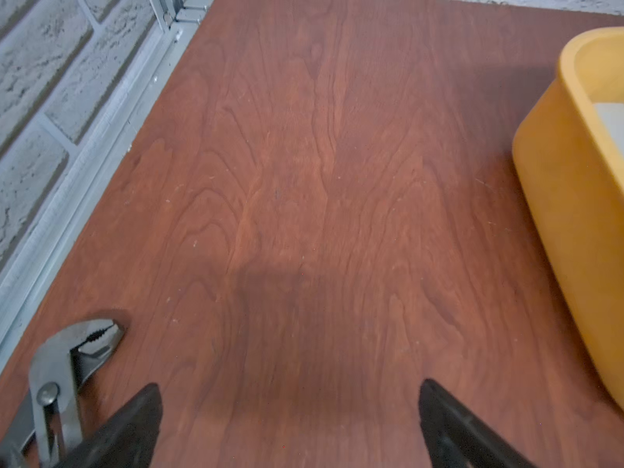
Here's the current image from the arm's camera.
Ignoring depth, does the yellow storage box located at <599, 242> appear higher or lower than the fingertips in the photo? Higher.
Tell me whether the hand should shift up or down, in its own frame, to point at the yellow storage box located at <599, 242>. Up.
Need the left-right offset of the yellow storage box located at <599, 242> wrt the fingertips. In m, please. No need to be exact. 0.17 m to the right.
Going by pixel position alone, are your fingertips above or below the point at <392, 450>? Above.
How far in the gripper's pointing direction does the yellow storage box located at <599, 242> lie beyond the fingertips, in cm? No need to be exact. Around 6 cm.
